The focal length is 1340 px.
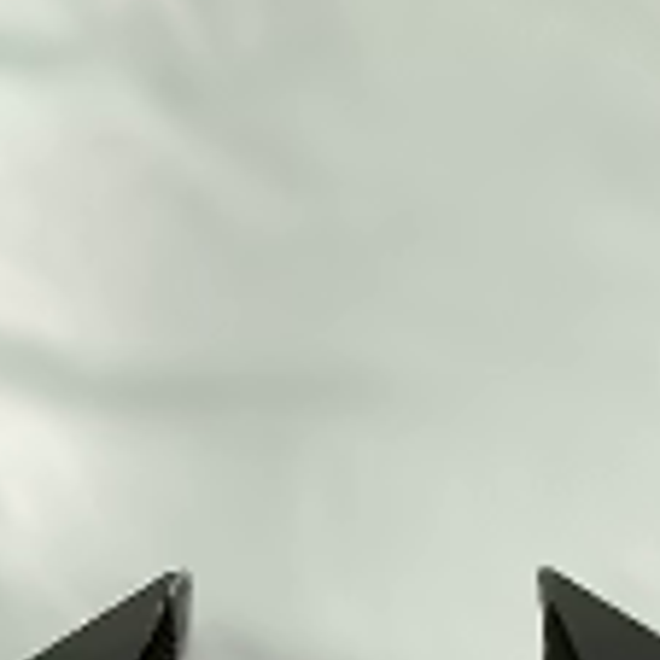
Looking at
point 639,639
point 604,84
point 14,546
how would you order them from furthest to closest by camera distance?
point 14,546
point 604,84
point 639,639

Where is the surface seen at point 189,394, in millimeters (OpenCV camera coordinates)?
(-40, 18, 382)

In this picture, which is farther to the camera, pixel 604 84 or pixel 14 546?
pixel 14 546

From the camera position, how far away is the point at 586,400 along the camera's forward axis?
0.316 m

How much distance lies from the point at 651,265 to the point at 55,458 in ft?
0.657

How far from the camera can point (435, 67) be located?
1.068ft

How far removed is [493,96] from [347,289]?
2.47 inches

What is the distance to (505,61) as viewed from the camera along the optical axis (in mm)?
315

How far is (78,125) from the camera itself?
1.271ft

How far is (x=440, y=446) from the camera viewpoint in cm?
34.0

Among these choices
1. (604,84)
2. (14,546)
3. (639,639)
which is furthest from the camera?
(14,546)

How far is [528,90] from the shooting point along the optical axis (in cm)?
31.3

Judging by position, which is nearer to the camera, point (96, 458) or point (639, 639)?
point (639, 639)

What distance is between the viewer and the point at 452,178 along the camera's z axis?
1.072 feet

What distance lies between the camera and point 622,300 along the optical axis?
308 millimetres

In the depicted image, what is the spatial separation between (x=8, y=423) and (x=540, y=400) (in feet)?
0.597

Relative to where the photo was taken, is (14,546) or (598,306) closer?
(598,306)

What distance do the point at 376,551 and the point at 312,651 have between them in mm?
40

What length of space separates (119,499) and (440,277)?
132 mm

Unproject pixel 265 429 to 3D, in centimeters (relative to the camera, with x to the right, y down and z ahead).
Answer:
(-1.8, 2.8, 36.9)

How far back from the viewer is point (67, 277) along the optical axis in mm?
400

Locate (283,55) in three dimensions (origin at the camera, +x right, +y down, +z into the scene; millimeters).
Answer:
(-12, -70, 348)
